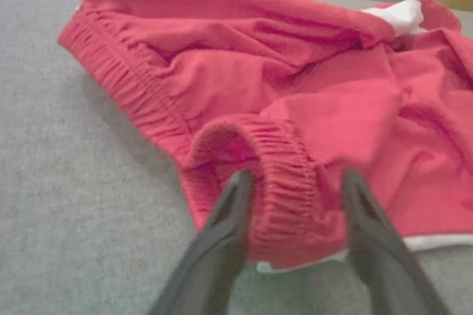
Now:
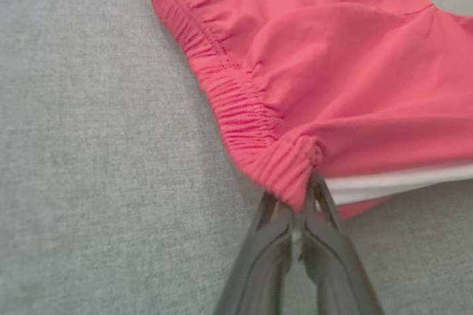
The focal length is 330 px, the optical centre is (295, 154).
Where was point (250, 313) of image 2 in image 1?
on the gripper
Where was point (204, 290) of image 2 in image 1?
out of view
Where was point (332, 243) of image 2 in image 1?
on the gripper
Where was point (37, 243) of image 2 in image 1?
out of view
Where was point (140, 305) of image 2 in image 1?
out of view
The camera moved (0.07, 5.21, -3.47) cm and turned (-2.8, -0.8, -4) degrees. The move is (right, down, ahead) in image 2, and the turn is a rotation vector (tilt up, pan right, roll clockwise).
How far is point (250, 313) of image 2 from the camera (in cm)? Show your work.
Same point in image 1: it moves with the camera, so can't triangulate
Depth ≈ 6.0 cm
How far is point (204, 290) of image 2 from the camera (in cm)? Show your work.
Same point in image 1: out of view, so can't triangulate
Depth ≈ 10.8 cm
